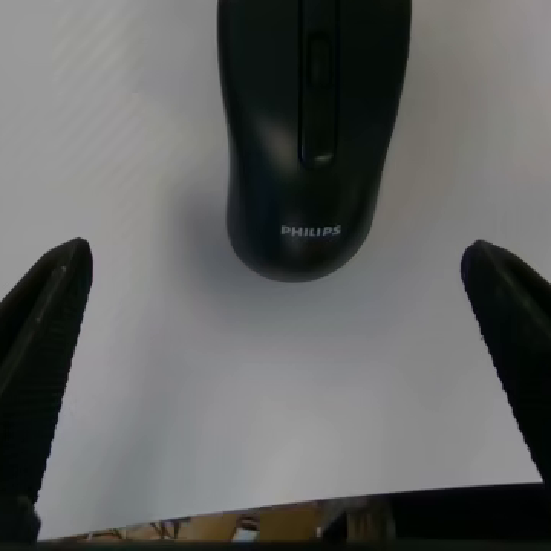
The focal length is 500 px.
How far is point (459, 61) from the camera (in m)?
0.17
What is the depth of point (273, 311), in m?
0.22
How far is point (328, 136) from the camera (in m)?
0.15
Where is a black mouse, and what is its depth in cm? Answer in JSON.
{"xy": [311, 52], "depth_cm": 14.3}
